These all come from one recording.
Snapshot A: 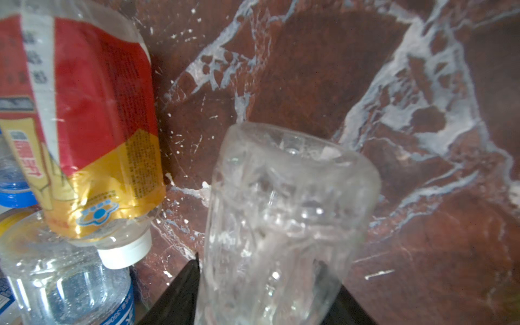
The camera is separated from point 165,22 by 4.2in.
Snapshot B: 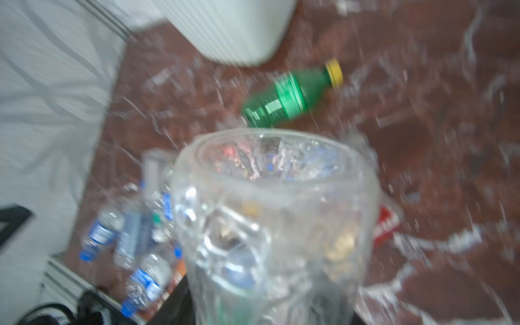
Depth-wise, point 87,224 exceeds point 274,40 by 6.7in.
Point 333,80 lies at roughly 10.7in from the camera.
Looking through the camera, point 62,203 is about 22.3in away.
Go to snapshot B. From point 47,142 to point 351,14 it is 32.0in.
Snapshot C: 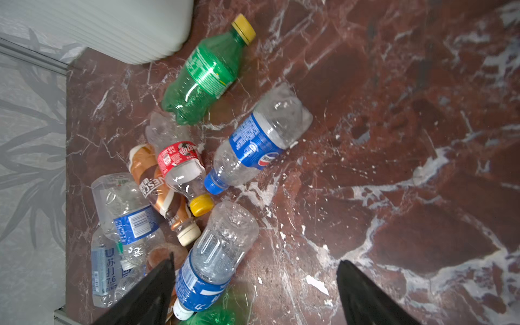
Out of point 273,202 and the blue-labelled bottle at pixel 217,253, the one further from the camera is point 273,202.
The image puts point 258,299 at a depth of 9.6in.
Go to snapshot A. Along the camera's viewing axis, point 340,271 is 4.7in out.
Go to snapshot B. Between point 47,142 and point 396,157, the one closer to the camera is point 396,157.
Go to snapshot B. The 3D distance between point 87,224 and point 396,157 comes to 28.4in.
